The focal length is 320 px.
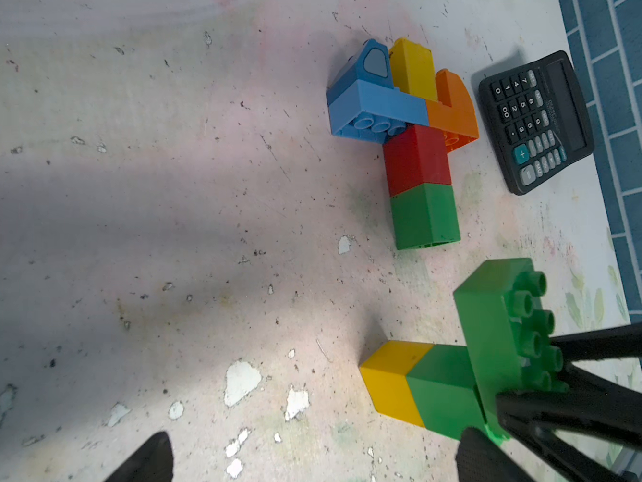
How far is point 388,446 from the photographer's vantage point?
206 mm

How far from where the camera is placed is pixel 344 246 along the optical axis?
211 mm

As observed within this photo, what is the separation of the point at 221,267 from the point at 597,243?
0.547 meters

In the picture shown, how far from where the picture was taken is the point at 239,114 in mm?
185

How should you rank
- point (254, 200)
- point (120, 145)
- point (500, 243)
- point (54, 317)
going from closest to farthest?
1. point (54, 317)
2. point (120, 145)
3. point (254, 200)
4. point (500, 243)

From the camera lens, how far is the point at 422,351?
0.598ft

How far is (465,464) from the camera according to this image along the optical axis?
0.086 meters

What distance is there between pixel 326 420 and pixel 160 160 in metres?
0.159

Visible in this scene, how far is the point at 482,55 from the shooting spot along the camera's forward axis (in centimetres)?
36.3

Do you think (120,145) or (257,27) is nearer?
(120,145)

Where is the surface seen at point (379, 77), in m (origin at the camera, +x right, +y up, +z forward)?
(0.037, 0.097, 0.209)

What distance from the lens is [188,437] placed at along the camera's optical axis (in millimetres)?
144

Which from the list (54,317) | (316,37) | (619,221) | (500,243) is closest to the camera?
(54,317)

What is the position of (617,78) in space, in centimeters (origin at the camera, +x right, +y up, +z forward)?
(48.0, 24.6, 54.0)

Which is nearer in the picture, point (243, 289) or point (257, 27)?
point (243, 289)

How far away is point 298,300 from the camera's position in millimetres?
187

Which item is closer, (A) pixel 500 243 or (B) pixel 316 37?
(B) pixel 316 37

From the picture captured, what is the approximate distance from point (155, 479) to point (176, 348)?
0.246 ft

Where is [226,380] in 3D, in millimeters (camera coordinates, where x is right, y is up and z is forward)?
(-47, -65, 157)

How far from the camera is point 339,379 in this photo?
0.634 feet

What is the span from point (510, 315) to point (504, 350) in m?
0.013

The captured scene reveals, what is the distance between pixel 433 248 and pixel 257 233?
0.500 ft

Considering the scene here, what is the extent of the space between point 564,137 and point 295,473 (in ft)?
1.411
